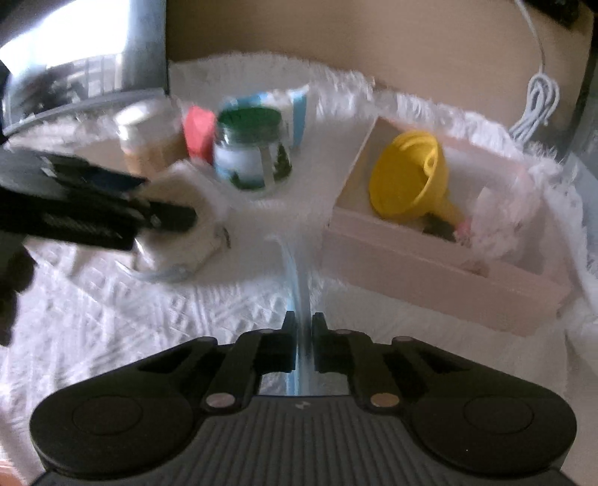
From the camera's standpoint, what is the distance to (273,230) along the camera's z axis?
252 mm

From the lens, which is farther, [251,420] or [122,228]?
[122,228]

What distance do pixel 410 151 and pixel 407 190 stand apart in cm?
4.2

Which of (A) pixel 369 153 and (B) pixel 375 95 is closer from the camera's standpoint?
(A) pixel 369 153

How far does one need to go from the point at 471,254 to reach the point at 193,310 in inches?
7.78

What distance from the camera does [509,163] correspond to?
0.844 feet

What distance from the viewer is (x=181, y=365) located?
6.8 centimetres

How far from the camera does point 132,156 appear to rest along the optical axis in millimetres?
233

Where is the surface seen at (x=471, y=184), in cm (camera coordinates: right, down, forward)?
(20.7, -8.3, 28.6)

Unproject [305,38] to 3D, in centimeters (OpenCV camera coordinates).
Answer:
(0.9, -31.1, 31.9)

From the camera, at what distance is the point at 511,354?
16.8 cm

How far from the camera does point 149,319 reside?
18.8cm

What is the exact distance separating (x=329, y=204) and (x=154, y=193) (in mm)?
166

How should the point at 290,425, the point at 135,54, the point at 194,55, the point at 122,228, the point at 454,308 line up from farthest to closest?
the point at 194,55, the point at 135,54, the point at 454,308, the point at 122,228, the point at 290,425

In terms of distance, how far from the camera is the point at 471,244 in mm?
198

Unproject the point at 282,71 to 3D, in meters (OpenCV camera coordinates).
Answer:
(-0.024, -0.249, 0.327)

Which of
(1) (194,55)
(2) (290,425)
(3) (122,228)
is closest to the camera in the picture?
(2) (290,425)

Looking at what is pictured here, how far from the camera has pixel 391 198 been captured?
0.258 metres

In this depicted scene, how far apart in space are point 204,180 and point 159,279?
8.7cm

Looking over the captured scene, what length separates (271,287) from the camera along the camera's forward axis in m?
0.212

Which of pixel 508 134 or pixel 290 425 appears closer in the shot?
pixel 290 425

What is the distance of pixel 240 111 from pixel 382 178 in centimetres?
16.0

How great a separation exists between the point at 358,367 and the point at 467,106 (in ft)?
1.348
